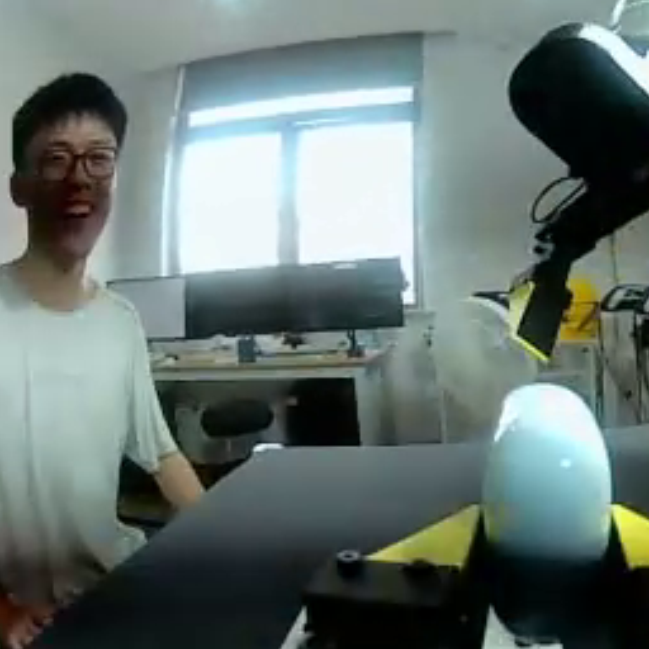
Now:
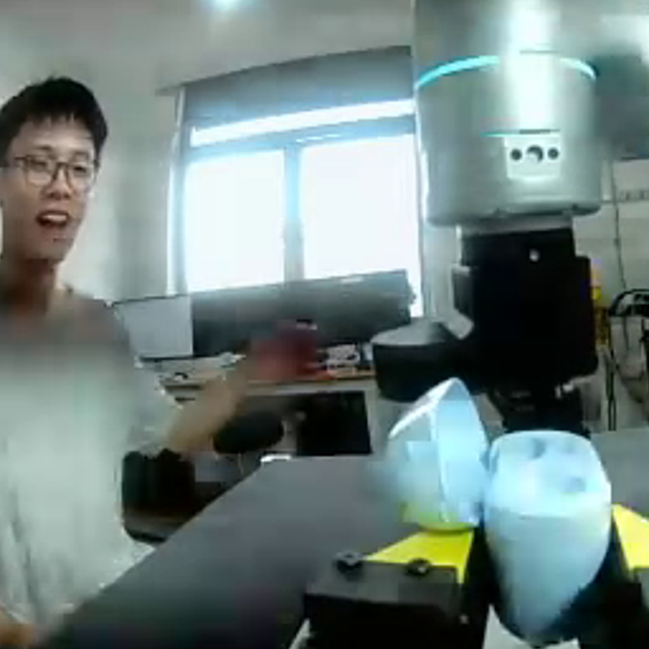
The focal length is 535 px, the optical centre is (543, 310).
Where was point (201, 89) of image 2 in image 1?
[202, 70]
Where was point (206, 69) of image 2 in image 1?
[208, 50]
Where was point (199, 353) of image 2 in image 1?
[190, 335]
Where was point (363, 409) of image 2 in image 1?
[353, 396]
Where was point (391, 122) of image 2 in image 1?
[391, 109]
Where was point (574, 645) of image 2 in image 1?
[564, 643]
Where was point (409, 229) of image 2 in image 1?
[404, 217]
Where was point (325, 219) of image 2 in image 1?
[321, 203]
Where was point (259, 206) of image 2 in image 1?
[256, 188]
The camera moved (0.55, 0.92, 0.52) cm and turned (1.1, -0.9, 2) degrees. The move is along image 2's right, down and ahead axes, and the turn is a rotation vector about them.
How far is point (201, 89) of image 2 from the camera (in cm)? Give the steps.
Same point in image 1: (202, 70)
Lens distortion: too large to triangulate
Depth ≈ 257.1 cm
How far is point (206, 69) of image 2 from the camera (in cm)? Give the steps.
Same point in image 1: (208, 50)
Lens distortion: too large to triangulate
Depth ≈ 242.6 cm
